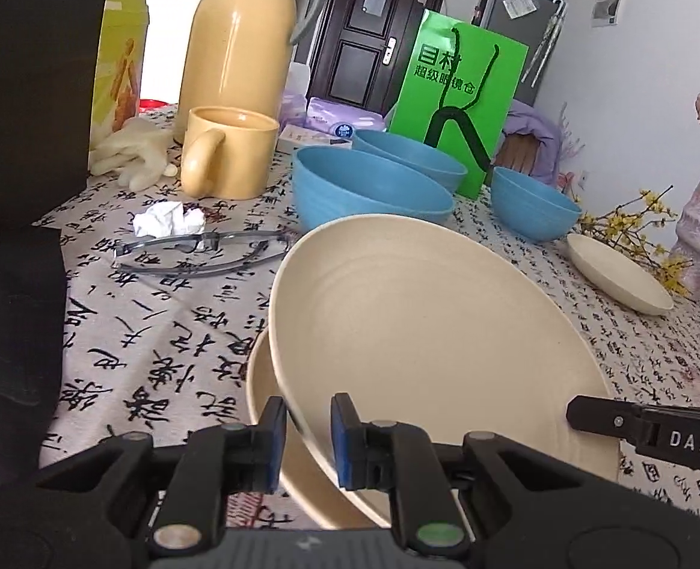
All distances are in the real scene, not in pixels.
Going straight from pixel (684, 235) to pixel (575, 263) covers thirty-nine centimetres.
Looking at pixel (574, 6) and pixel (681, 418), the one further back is pixel (574, 6).
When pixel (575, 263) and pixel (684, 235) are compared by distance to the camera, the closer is pixel (575, 263).
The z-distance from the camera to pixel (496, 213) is sixty-five centimetres.
